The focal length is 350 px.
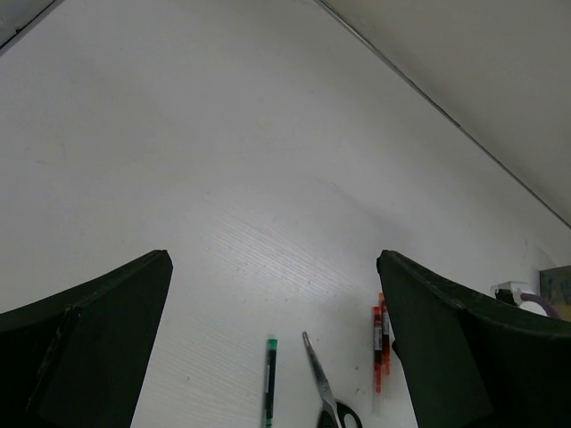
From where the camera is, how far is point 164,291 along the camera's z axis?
14.2 cm

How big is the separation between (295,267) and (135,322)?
34.1 cm

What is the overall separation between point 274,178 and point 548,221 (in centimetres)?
64.7

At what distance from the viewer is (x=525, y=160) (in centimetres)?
72.2

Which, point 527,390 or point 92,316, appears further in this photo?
point 92,316

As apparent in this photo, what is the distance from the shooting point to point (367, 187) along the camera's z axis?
1.748ft

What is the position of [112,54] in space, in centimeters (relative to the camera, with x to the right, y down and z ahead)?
(-20.4, -19.2, 40.3)

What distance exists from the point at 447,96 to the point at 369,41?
18.6 cm

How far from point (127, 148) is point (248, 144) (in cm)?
14.7

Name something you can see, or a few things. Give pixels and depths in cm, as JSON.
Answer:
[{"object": "dark green-capped pen", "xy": [268, 379], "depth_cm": 39.7}]

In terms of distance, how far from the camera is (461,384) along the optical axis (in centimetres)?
8.3

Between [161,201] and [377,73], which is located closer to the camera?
[161,201]

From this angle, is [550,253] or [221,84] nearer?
[221,84]

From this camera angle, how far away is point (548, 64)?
548mm

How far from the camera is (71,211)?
1.144 feet

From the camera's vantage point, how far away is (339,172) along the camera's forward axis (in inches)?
20.26

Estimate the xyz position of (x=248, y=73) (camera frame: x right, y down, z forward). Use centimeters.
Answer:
(-5.5, -20.2, 48.2)

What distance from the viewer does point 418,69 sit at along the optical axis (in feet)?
2.125
